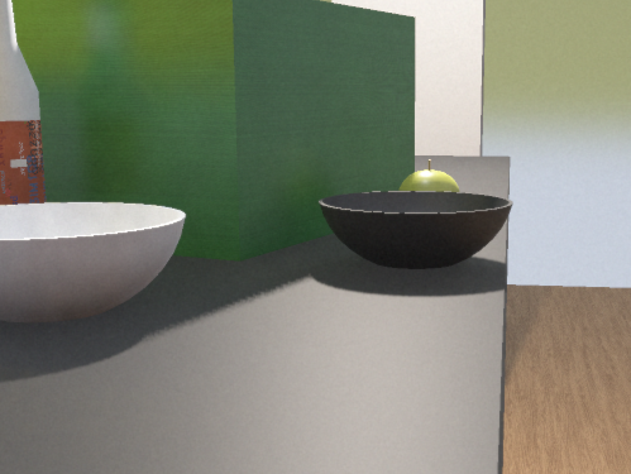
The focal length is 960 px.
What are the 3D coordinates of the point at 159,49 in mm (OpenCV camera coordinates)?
(-127, -154, 810)

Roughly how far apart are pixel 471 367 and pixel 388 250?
10.01 inches

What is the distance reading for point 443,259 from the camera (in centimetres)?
74.3

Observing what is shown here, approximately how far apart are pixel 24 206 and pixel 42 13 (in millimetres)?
235

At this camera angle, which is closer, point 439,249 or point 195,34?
point 439,249

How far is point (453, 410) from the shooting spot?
42.3 cm

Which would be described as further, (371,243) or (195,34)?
(195,34)

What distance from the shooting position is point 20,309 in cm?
57.5

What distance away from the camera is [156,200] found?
0.834m

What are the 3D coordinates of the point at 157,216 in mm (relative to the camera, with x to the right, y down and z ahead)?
(-111, -14, 685)

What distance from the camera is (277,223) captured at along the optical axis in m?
0.853

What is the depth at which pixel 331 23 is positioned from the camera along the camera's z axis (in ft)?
3.021

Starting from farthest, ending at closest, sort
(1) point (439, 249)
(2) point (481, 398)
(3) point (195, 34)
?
(3) point (195, 34) > (1) point (439, 249) > (2) point (481, 398)

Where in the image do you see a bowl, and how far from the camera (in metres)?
[41, 263], 0.550 metres

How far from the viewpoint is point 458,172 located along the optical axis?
1.624 meters

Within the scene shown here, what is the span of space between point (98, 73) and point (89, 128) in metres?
0.048

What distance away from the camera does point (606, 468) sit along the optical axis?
8.887 ft

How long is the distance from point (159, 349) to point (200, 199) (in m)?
0.295
